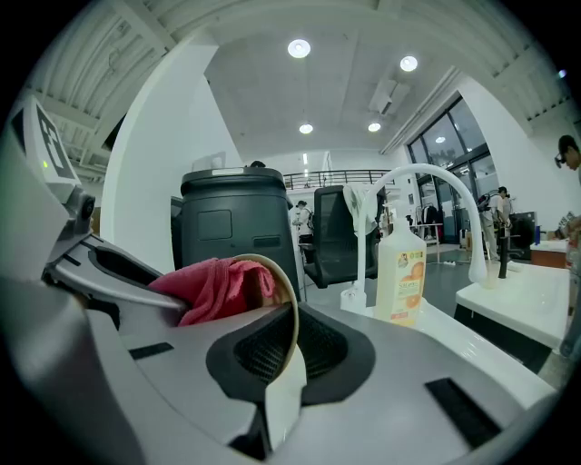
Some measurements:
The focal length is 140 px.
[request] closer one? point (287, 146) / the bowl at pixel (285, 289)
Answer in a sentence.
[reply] Looking at point (287, 146) and the bowl at pixel (285, 289), the camera sits closer to the bowl at pixel (285, 289).
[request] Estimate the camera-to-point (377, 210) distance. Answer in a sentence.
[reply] Point (377, 210) has a depth from the camera of 780 mm.
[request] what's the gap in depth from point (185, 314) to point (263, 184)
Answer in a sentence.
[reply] Point (263, 184) is farther from the camera than point (185, 314) by 542 mm.
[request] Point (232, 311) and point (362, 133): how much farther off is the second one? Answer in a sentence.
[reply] Subtracting the depth of point (232, 311) from that of point (362, 133) gives 4965 mm.
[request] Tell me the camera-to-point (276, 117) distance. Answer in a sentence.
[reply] Along the camera's viewing axis, point (276, 117) is 4271 mm out.
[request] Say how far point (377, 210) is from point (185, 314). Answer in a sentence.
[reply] A string stretched from point (377, 210) to point (185, 314) would measure 951 mm.
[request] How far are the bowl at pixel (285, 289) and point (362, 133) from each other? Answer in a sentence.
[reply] The 3D distance between the bowl at pixel (285, 289) and point (362, 133) comes to 7506 mm.
